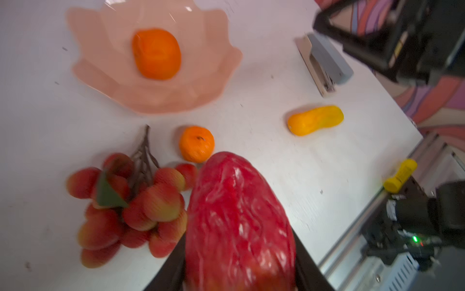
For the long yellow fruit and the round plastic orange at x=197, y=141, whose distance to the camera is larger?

the long yellow fruit

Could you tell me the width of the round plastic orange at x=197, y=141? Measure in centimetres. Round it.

5 centimeters

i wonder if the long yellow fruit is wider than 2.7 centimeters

yep

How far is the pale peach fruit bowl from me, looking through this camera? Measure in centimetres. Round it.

26 centimeters

